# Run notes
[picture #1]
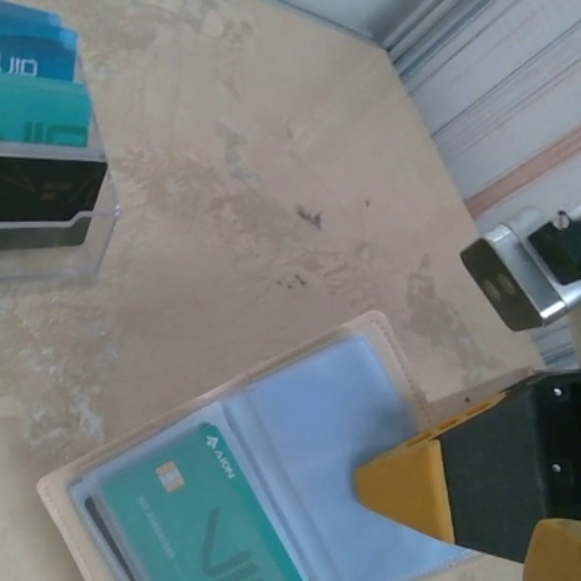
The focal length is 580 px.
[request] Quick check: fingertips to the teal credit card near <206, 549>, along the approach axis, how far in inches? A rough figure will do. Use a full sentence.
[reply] The axial distance from the jaws to the teal credit card near <206, 549> is 4 in.
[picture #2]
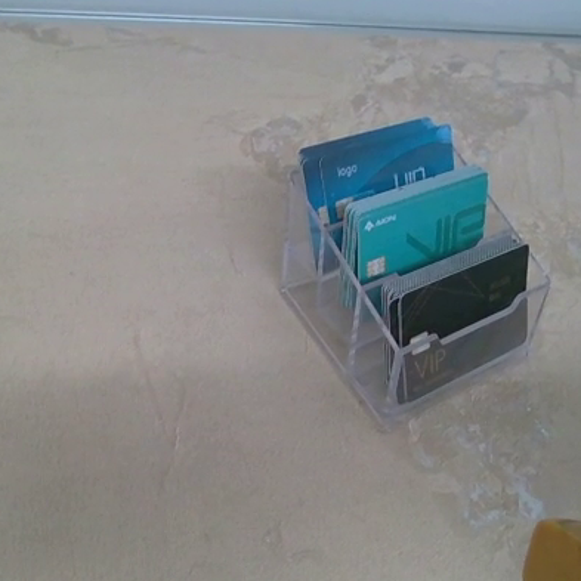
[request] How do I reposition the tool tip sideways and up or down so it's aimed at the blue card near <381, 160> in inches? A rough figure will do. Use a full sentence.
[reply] The end effector points straight at the blue card near <381, 160> after shifting 3 in right and 1 in up.
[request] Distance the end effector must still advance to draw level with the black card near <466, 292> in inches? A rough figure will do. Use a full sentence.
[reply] The gripper's remaining advance to be level with the black card near <466, 292> is 7 in.
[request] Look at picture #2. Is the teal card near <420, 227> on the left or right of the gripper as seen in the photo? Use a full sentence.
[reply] The lateral correction needed for the teal card near <420, 227> is to the right.
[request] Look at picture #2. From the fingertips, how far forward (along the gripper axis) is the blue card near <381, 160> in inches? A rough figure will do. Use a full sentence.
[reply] The fingertips would draw level with the blue card near <381, 160> after a forward move of 9 in.
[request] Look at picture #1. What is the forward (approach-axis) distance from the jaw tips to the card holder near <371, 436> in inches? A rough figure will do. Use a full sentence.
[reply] The card holder near <371, 436> lies ahead of the gripper tips, along the gripper axis, by 4 in.
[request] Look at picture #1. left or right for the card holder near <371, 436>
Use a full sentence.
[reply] To grasp the card holder near <371, 436>, the jaws have to slide right.
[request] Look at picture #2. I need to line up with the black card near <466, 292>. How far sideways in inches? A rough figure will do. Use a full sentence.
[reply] Laterally, the black card near <466, 292> lies away from the gripper tips by 4 in right.
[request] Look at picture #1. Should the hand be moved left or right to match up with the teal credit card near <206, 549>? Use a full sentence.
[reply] Relative to the end effector, the teal credit card near <206, 549> falls on the left.
